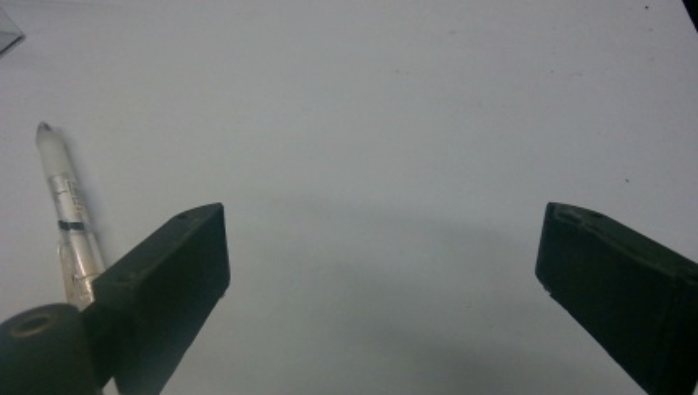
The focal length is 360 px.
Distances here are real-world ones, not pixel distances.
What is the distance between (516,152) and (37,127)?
272 millimetres

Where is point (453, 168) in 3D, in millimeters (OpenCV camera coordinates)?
(50, -13, 169)

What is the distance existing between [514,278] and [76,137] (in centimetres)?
24.1

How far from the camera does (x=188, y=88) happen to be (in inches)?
8.74

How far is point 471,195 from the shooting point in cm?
16.1

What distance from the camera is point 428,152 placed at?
6.94 inches

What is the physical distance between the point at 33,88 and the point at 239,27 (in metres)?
0.142

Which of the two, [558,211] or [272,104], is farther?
[272,104]

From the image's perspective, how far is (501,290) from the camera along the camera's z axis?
0.445ft

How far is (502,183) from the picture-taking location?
162 millimetres

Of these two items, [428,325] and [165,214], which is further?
[165,214]

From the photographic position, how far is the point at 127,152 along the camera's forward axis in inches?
7.67

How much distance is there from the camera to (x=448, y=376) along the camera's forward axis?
0.398 ft

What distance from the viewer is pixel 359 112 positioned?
7.72 inches

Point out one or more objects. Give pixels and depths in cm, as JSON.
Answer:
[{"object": "pen", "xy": [65, 218], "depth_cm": 16.2}]

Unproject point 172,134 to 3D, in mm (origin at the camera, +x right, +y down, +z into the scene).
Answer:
(-99, -35, 200)

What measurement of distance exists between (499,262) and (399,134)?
80mm

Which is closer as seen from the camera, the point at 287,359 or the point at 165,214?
the point at 287,359
